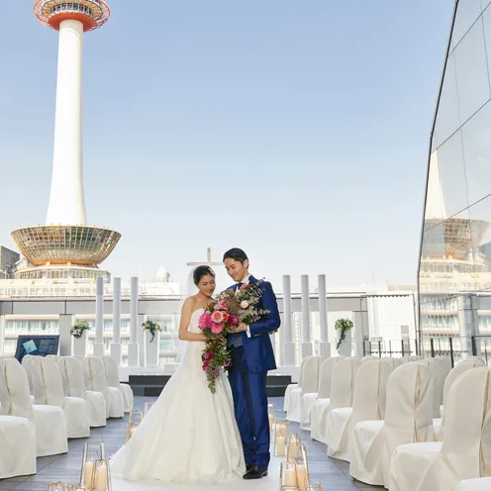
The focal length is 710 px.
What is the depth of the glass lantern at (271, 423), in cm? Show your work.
Opposite edges: (269, 402), (271, 439)
Real size ≈ 35.3 cm
Apparent size = sqrt((271 - 269)^2 + (439 - 402)^2) = 37 px
Distance = focal length * real size / apparent size = 710 * 35.3 / 37 = 677.4 cm
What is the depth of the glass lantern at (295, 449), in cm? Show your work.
Opposite edges: (296, 434), (293, 460)
Real size ≈ 14.0 cm
Apparent size = sqrt((296 - 293)^2 + (460 - 434)^2) = 26 px
Distance = focal length * real size / apparent size = 710 * 14.0 / 26 = 382.3 cm
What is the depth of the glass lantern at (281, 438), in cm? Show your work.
Opposite edges: (280, 420), (280, 457)
Real size ≈ 31.6 cm
Apparent size = 457 - 420 = 37 px
Distance = focal length * real size / apparent size = 710 * 31.6 / 37 = 606.4 cm
